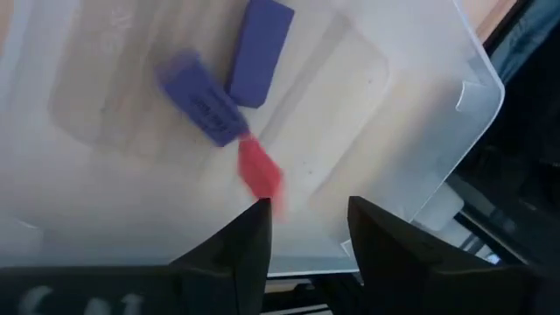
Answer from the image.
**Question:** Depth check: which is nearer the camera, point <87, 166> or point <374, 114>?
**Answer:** point <87, 166>

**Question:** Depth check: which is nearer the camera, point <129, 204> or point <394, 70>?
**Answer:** point <129, 204>

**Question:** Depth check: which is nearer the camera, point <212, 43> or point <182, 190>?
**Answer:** point <212, 43>

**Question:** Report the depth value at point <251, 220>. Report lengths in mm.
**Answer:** around 83 mm

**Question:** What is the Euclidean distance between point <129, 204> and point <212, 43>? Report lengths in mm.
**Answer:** around 91 mm

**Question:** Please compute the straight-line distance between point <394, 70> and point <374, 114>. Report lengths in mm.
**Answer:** around 32 mm

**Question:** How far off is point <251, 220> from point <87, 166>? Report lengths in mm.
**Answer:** around 90 mm

